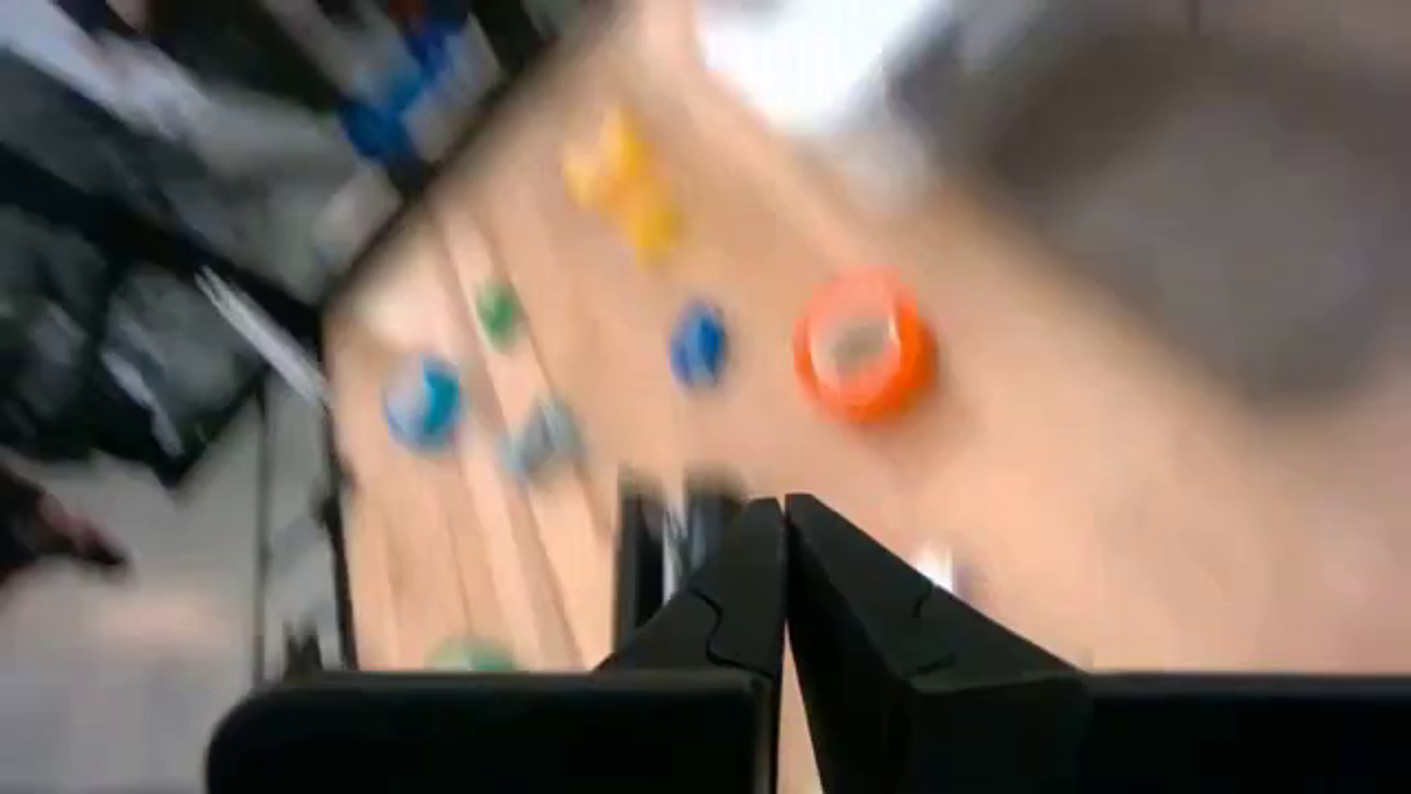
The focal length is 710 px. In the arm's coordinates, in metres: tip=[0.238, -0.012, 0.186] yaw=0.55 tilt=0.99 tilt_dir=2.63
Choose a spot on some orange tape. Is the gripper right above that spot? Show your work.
Orange tape: pixel (863, 347)
Spot straight below the gripper: (1067, 652)
Offset right in the picture ≈ -0.061 m
Offset up in the picture ≈ 0.142 m
Picture right, in the arm's axes = (cos(yaw), sin(yaw)) = (cos(0.55), sin(0.55)) = (0.853, 0.523)
Picture up, in the arm's axes = (-sin(yaw), cos(yaw)) = (-0.523, 0.853)
Move = offset right · picture right + offset up · picture up = -0.061 · (0.853, 0.523) + 0.142 · (-0.523, 0.853) = (-0.126, 0.089) m
New position = tip + move = (0.238, -0.012) + (-0.126, 0.089) = (0.112, 0.077) m
Distance to move = √((-0.126)² + 0.089²) = 0.154 m
Lined up (within 0.02 m)? 0.154 ≥ 0.02, so no
